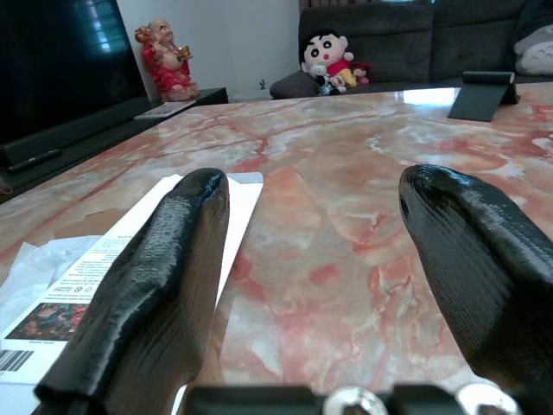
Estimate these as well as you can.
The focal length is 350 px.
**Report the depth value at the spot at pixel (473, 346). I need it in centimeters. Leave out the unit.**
6.9

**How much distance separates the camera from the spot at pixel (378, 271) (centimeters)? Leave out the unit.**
26.2

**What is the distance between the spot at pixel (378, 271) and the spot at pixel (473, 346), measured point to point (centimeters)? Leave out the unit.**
19.8

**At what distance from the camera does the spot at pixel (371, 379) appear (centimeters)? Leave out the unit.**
18.9

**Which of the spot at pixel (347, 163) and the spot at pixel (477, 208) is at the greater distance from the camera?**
spot at pixel (347, 163)

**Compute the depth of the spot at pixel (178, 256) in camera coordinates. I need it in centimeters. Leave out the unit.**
6.0

